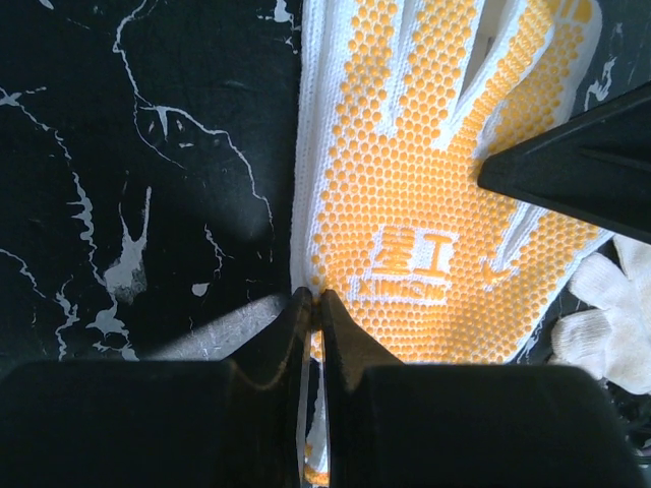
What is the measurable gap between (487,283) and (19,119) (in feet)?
0.59

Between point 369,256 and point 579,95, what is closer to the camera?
point 369,256

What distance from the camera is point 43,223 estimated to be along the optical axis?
114 mm

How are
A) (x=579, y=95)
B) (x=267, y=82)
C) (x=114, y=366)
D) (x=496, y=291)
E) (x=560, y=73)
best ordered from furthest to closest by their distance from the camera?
1. (x=579, y=95)
2. (x=496, y=291)
3. (x=560, y=73)
4. (x=267, y=82)
5. (x=114, y=366)

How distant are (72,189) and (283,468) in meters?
0.10

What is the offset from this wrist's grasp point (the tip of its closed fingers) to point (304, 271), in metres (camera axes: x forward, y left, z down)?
(0.000, 0.004, -0.010)

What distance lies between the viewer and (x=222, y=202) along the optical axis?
0.450 ft

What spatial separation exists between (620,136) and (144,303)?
6.92 inches

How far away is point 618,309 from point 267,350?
30.6cm

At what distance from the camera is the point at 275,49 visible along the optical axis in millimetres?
132

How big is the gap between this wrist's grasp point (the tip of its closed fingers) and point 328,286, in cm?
0.7

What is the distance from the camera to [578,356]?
0.26 meters

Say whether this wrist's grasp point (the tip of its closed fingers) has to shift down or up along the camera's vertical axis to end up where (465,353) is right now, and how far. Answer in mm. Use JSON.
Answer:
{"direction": "down", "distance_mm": 30}

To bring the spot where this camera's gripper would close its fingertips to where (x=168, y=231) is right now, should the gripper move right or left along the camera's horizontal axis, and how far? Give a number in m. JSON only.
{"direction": "left", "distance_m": 0.049}

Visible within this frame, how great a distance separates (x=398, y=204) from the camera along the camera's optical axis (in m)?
0.16

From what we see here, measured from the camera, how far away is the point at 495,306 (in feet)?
0.59

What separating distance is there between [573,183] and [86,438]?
16.9 centimetres

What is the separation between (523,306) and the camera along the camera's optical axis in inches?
7.08

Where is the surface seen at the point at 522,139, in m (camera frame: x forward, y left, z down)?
(0.162, -0.084, -0.044)

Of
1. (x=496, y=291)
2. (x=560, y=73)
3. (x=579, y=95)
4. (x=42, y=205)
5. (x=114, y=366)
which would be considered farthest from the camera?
(x=579, y=95)

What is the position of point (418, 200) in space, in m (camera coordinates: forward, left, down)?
(0.159, -0.040, -0.019)

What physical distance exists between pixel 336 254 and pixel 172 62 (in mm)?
83

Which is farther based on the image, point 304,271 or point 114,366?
point 304,271

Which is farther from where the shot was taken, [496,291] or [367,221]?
[496,291]

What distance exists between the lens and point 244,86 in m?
0.13

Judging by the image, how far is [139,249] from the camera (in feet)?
0.42

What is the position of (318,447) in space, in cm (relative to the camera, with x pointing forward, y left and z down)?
(17.4, -0.1, 8.8)
